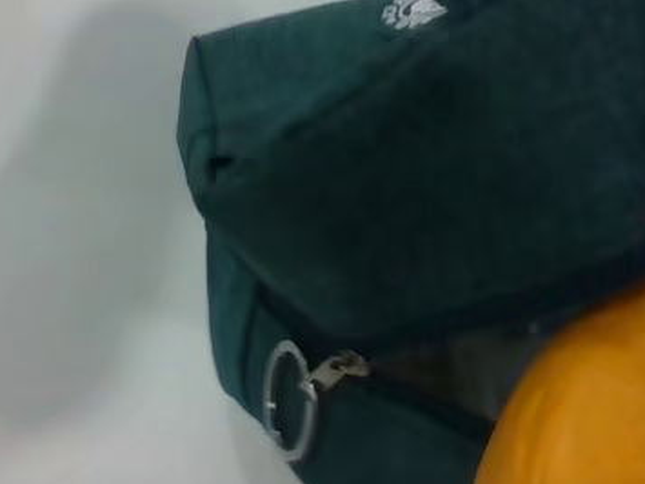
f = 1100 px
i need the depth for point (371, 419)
10.2 inches

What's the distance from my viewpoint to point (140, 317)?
15.0 inches

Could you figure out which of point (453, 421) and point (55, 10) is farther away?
point (55, 10)

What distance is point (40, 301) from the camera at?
15.0 inches

